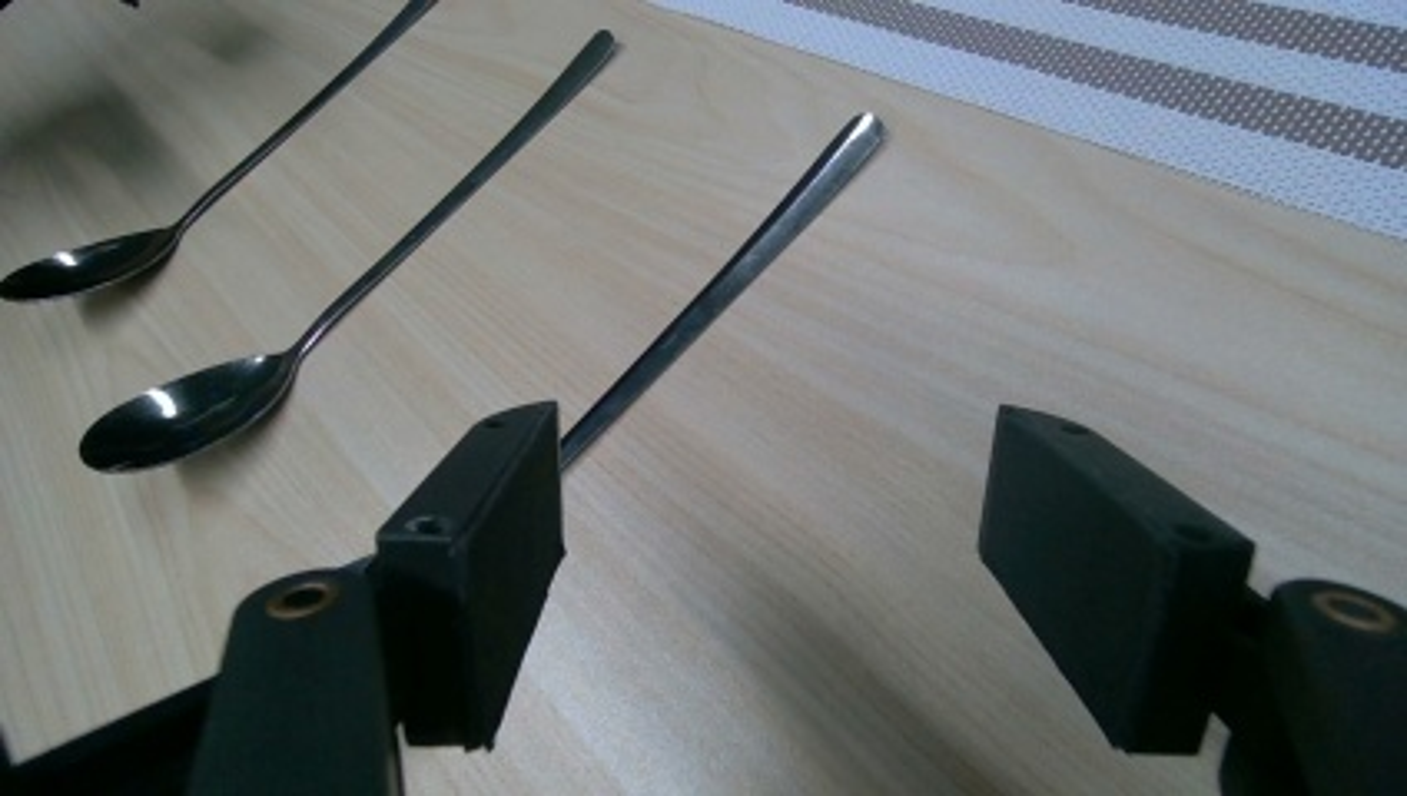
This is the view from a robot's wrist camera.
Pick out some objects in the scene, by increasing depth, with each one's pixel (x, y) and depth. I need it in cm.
- striped woven placemat: [1302, 104], 14.2 cm
- metal spoon: [857, 140], 17.1 cm
- metal spoon: [200, 409], 18.8 cm
- metal spoon: [81, 270], 23.7 cm

